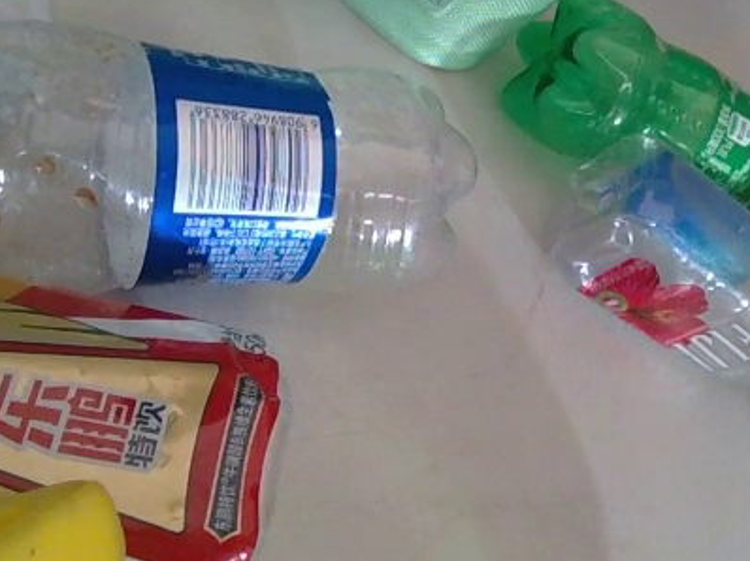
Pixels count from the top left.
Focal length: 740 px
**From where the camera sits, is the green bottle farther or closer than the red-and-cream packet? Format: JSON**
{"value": "farther"}

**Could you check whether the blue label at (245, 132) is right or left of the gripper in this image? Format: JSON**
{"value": "left"}

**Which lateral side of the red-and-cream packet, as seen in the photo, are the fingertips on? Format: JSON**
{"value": "right"}

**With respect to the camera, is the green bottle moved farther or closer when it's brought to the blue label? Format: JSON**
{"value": "closer"}

